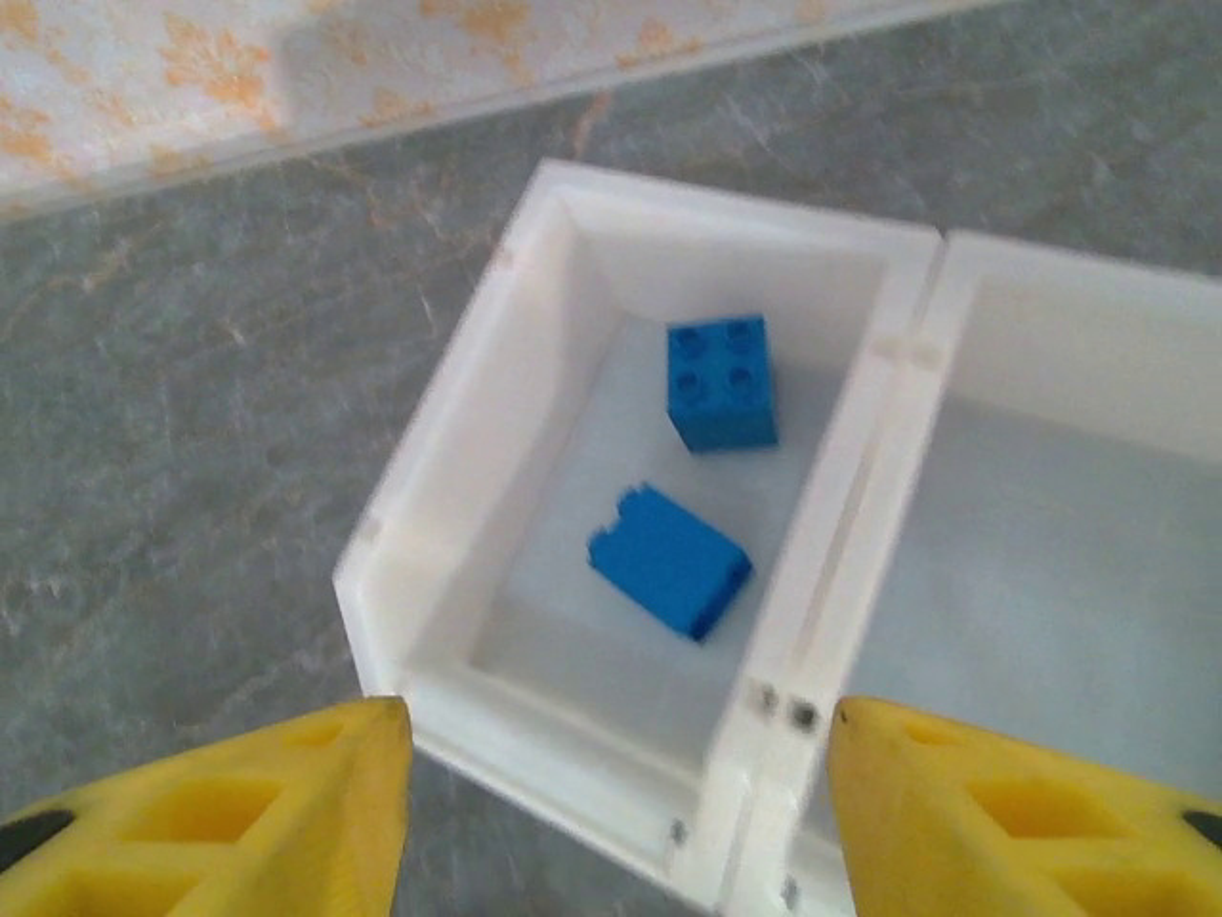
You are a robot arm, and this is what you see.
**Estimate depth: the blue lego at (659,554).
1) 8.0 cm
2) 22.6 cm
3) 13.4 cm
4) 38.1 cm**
2

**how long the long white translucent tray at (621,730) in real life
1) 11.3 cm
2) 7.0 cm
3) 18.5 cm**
3

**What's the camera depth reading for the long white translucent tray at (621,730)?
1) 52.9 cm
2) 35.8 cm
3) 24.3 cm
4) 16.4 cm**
3

